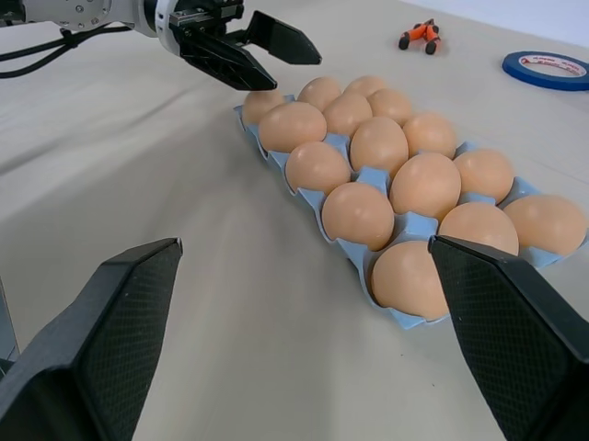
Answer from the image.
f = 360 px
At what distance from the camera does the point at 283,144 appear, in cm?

Approx. 26.9cm

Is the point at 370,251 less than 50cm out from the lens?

Yes

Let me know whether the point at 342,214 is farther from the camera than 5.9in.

Yes

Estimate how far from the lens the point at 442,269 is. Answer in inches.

Approx. 3.9in

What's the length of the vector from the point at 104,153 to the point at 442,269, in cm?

Approx. 31.0cm

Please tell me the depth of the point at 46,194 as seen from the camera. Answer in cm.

Approx. 27.8cm

